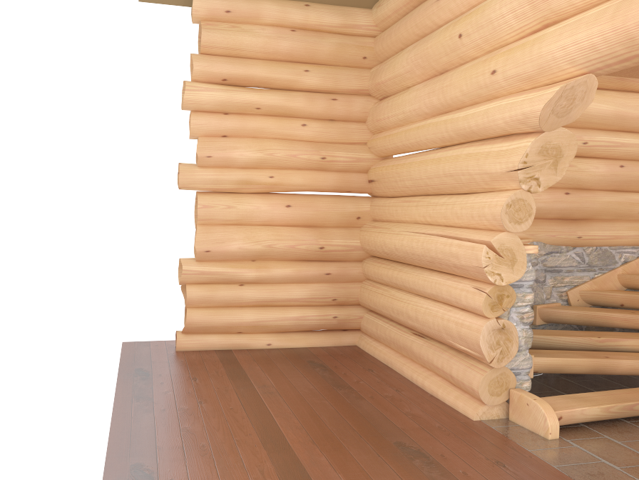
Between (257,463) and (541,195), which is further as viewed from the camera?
(541,195)

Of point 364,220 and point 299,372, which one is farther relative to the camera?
point 364,220

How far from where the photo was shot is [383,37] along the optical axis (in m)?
7.83

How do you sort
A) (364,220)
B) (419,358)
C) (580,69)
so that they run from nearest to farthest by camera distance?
(580,69) → (419,358) → (364,220)

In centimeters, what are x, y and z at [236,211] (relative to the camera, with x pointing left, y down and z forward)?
(104, -36, 788)

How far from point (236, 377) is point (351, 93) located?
3884 millimetres

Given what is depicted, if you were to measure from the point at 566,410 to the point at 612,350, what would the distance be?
5.14 ft

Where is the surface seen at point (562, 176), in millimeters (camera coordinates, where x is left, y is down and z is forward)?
(-1992, -524, 5184)

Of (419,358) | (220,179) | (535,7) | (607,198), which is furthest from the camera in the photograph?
(220,179)

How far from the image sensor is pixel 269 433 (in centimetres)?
503

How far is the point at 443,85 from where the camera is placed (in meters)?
6.11

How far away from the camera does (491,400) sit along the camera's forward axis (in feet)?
17.9

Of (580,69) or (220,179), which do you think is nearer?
(580,69)

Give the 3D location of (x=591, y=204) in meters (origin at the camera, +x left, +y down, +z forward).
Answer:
(-3.02, -0.39, 7.02)

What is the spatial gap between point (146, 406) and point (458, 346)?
2.86 m

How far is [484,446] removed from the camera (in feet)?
16.0

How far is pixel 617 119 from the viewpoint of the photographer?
7.02 meters

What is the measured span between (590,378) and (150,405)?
182 inches

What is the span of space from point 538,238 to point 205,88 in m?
4.24

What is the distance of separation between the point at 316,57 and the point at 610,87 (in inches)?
137

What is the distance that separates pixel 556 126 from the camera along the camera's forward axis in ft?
15.8

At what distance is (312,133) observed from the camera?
26.5ft

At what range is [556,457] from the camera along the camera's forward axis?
15.3 ft
